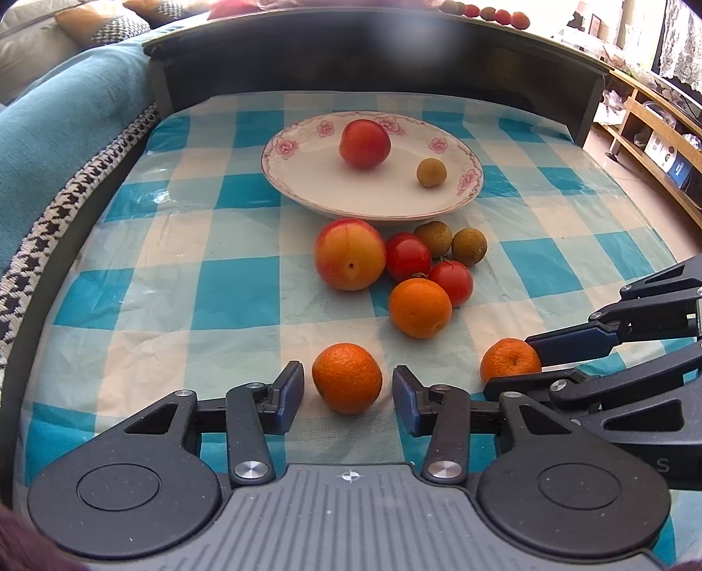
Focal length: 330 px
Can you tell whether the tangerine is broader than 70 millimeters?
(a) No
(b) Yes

(a)

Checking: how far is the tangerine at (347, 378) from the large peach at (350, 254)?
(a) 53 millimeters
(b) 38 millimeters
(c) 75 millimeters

(c)

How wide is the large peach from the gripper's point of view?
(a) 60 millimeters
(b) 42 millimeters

(b)

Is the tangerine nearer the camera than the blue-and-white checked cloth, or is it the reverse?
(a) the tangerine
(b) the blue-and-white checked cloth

(a)

